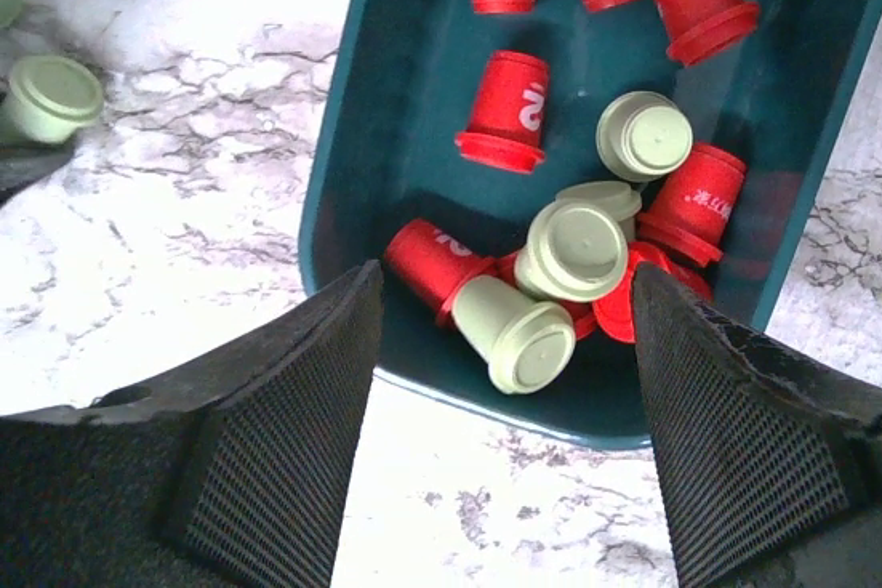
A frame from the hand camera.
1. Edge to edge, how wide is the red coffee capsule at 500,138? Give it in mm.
About 28 mm, judging by the image.
